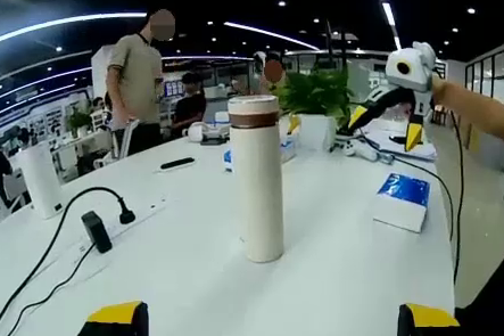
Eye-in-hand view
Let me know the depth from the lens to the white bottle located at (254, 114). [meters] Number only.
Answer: 0.250
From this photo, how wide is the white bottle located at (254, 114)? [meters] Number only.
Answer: 0.057
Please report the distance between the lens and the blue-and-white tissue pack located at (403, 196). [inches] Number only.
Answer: 15.7
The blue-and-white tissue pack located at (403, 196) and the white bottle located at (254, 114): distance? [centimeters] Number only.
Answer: 30.5
